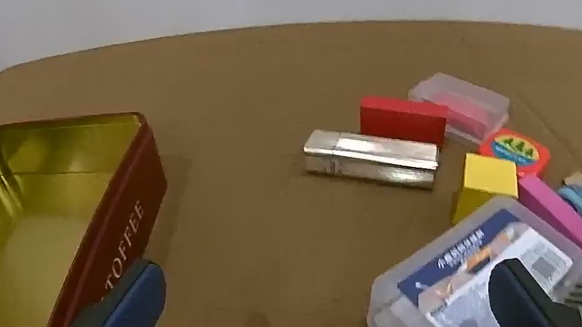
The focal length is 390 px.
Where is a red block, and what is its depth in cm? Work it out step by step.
Location: (403, 118)
Edges: (359, 113), (445, 126)
Span in pixels = sqrt((445 - 359)^2 + (126 - 113)^2) = 87 px
Physical span ≈ 5.4 cm
Depth = focal length * physical span / span in pixels = 390 * 5.4 / 87 = 24.2 cm
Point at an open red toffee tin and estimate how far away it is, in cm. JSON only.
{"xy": [14, 214], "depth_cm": 18.2}
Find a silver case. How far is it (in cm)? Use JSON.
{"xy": [371, 157], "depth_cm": 21.8}
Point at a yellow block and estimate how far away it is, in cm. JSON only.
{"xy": [485, 185], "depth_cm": 17.9}
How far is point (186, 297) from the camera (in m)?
0.154
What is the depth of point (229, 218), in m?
0.194
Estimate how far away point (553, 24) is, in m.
0.515
